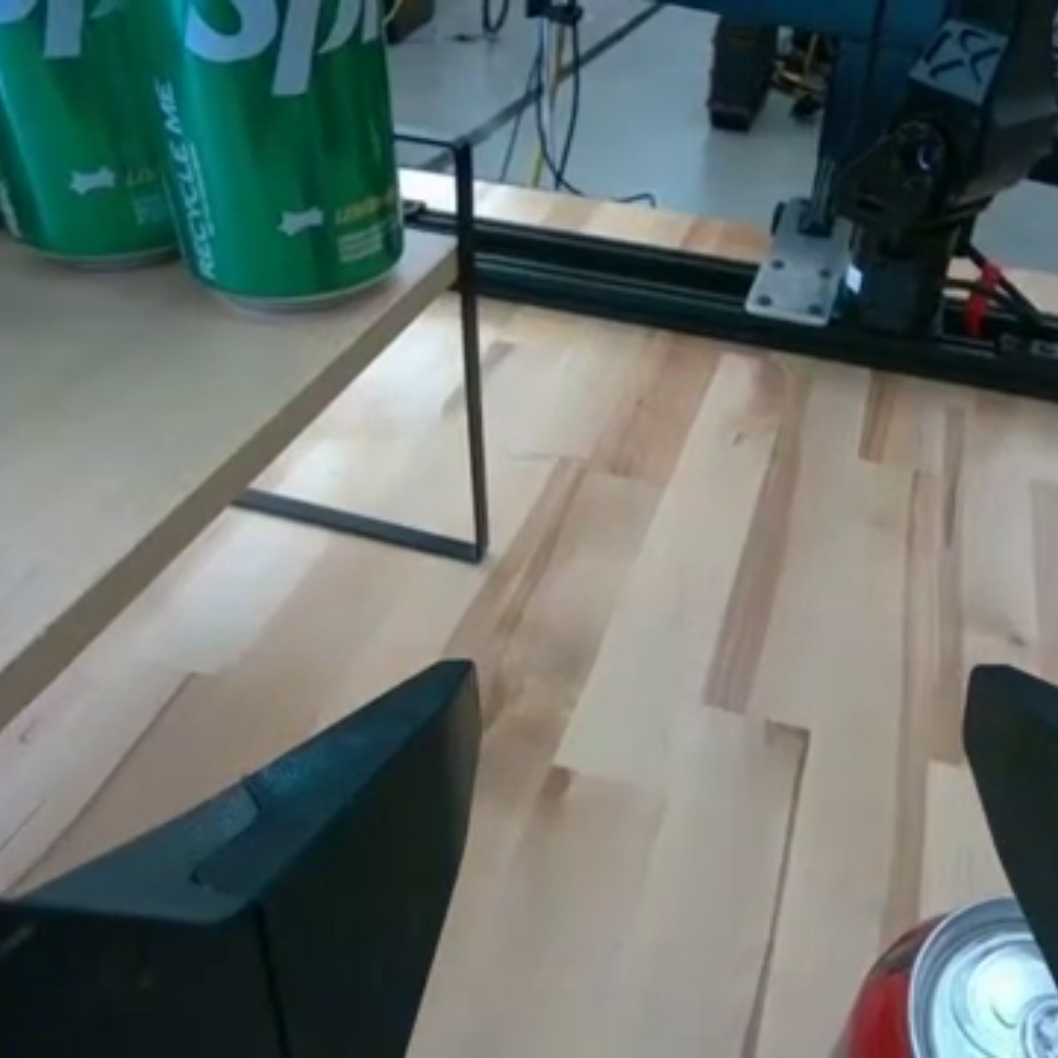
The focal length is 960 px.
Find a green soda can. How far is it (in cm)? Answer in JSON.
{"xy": [265, 69], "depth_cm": 23.5}
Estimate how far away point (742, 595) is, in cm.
41.3
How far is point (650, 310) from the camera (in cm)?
58.3
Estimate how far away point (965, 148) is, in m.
0.47
